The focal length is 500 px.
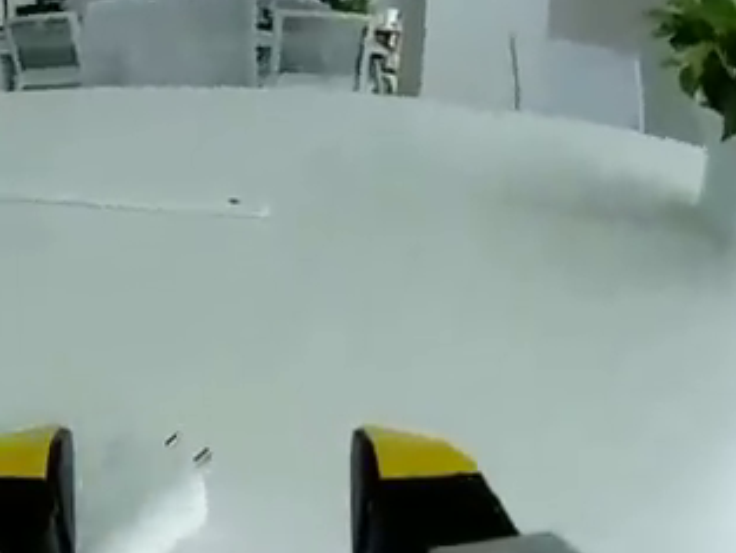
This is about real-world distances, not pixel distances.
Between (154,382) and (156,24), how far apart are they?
44.24 inches

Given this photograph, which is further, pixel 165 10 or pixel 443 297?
pixel 165 10

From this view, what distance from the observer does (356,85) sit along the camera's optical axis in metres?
2.215

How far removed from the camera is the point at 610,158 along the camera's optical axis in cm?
71.6

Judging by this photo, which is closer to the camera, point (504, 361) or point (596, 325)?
point (504, 361)

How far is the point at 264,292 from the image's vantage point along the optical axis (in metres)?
0.291

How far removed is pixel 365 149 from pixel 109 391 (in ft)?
1.461

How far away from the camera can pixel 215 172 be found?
0.460 meters

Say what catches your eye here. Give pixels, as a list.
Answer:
- charger [144, 521]

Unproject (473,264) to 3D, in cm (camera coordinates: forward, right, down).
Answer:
(35.5, 7.7, -0.7)

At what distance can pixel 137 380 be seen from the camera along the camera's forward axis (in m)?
0.210

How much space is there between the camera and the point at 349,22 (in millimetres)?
2061

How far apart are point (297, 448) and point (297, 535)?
42 millimetres

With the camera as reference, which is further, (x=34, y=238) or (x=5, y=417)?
(x=34, y=238)

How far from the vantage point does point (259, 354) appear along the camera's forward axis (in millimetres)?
242

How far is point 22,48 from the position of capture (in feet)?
6.252

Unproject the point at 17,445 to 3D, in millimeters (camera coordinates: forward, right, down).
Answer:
(78, -67, 37)

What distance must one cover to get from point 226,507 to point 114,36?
122.7 centimetres
